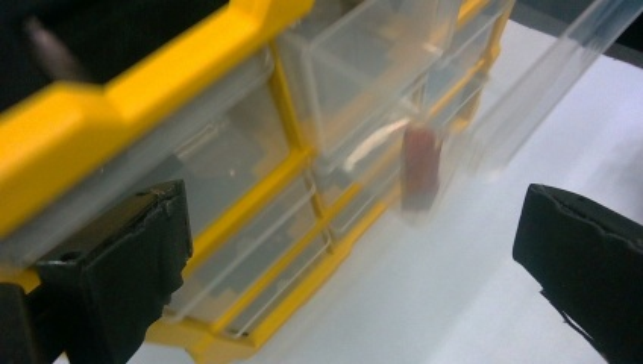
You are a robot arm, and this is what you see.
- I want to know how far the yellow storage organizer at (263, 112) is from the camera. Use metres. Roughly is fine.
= 0.15
